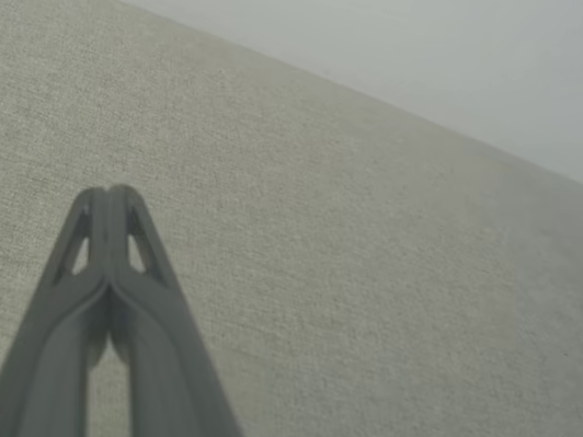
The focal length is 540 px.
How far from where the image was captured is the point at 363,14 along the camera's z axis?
2.147ft

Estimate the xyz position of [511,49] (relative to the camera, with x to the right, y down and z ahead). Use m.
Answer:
(0.258, -0.205, 0.719)

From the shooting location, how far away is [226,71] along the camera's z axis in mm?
404

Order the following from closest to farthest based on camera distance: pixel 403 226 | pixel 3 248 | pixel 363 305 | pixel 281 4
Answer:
pixel 3 248 < pixel 363 305 < pixel 403 226 < pixel 281 4

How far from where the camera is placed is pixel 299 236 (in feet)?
0.977

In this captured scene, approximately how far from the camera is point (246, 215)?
0.287 meters

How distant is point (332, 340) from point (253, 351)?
0.142 ft

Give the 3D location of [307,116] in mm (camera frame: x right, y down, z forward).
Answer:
(12, -75, 408)

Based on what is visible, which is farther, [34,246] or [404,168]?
[404,168]

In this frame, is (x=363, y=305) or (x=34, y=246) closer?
(x=34, y=246)

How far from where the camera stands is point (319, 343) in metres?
0.258

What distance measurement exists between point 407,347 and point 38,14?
30.2cm

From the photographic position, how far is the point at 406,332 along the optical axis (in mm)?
293

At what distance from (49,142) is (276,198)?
0.129 metres

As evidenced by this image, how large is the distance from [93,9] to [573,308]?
0.383m

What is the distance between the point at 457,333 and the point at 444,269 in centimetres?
4.5

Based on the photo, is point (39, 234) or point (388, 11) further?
point (388, 11)

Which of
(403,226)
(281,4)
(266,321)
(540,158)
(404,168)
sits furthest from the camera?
(540,158)

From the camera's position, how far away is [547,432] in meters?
0.304

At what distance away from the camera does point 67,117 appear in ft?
0.865

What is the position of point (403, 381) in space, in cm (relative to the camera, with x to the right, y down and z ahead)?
(4.8, 7.3, 27.1)

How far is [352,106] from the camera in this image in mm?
465

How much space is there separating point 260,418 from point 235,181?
130 millimetres
